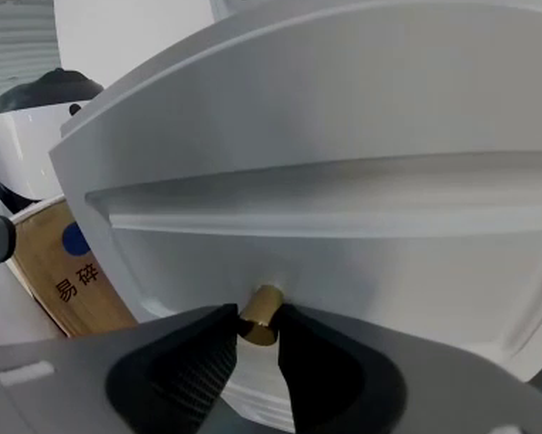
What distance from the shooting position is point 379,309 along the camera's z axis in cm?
9.8

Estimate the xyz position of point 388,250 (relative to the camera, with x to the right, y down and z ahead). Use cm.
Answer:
(4.9, 1.4, 8.4)

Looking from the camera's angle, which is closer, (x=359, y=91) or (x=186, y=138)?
(x=359, y=91)

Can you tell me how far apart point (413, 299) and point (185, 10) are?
92.8cm

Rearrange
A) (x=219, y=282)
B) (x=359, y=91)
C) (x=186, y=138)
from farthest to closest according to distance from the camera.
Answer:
(x=219, y=282)
(x=186, y=138)
(x=359, y=91)

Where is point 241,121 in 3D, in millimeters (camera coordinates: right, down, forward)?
(-11, -36, 76)

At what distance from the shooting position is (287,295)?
10.8 centimetres

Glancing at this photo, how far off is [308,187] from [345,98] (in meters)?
0.037

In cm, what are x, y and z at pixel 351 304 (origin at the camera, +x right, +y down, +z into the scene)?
(4.0, 4.4, 10.0)

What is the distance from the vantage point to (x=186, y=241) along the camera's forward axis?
0.115 meters

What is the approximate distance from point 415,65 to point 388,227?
0.059 meters

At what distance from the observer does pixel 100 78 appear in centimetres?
75.6

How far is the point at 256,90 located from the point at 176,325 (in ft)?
0.308

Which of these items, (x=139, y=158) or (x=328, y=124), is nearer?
(x=328, y=124)

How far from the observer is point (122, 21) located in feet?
1.923

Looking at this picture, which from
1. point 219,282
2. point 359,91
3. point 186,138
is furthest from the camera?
point 219,282

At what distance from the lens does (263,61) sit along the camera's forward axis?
0.204 feet

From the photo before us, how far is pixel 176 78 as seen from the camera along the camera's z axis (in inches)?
2.89

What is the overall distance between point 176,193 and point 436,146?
11.5 centimetres

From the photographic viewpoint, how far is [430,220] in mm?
75

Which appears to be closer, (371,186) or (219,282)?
(371,186)

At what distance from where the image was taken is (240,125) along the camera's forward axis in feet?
0.253

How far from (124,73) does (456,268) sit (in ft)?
3.758
